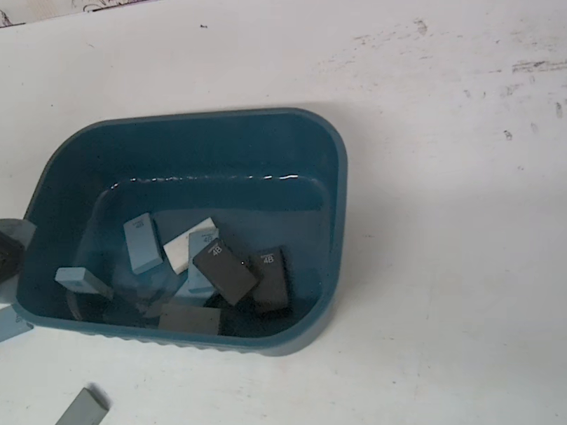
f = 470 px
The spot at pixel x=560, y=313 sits 0.313 m from the camera.
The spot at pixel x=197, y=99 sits 0.465 m from the camera.
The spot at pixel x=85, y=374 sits 0.348 m from the camera.
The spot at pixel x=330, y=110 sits 0.424 m from the camera.
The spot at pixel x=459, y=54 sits 0.426 m from the camera.
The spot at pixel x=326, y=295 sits 0.274 m from the camera.
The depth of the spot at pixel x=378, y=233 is 0.360 m.
